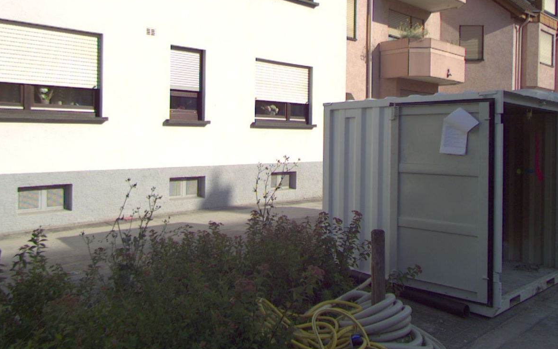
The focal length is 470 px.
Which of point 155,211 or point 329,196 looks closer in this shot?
point 329,196

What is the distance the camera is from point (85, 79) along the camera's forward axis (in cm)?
727

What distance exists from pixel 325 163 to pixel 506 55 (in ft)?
54.7

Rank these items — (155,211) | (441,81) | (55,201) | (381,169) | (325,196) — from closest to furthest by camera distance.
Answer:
(381,169)
(325,196)
(55,201)
(155,211)
(441,81)

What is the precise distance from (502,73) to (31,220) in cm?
1817

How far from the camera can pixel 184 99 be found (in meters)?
10.4

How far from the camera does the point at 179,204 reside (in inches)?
339

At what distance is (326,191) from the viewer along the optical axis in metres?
5.46

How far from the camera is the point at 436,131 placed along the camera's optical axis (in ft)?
14.7

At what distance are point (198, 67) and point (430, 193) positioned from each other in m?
5.58

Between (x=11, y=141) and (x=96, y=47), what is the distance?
6.46 ft

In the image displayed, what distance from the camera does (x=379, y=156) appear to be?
505 centimetres

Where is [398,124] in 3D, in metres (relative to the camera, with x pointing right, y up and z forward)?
(1.15, 0.47, 4.68)

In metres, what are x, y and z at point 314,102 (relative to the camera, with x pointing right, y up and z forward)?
(0.81, 1.63, 11.06)

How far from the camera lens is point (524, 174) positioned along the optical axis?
5.89m

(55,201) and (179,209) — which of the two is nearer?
(55,201)

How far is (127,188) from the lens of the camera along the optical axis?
7.85 meters

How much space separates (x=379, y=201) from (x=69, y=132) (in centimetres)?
481

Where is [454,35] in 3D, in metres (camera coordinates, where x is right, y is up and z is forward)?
(6.99, 5.32, 19.06)

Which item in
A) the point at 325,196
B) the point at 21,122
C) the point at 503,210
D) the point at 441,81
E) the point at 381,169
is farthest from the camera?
the point at 441,81

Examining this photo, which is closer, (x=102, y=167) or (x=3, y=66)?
(x=3, y=66)

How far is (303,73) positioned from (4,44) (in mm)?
6335

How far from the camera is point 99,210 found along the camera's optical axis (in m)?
7.51
